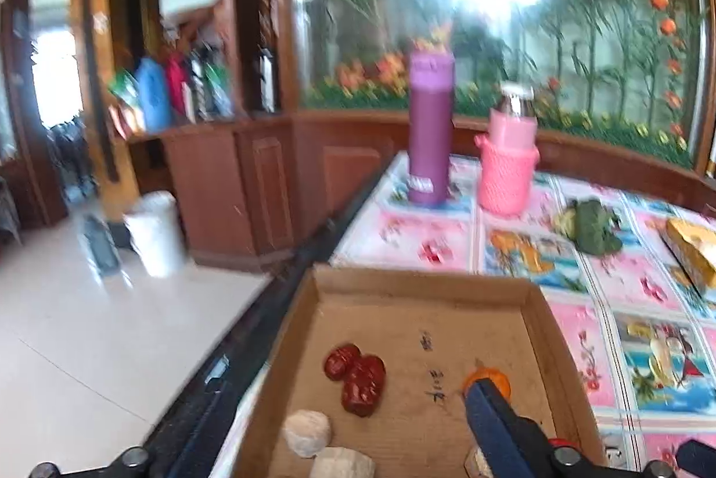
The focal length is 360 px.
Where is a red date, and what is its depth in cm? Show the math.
Position in the image: (341, 359)
Endpoints: (328, 377), (352, 343)
Size in pixels = √((352 − 328)² + (377 − 343)²) = 42 px
Physical size ≈ 3.1 cm
Depth = focal length × physical size / size in pixels = 360 × 3.1 / 42 = 26.6 cm
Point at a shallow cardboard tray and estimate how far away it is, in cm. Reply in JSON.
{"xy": [428, 325], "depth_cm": 30.0}
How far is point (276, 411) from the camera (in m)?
0.223
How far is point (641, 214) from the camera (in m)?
0.470
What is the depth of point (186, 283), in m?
1.678
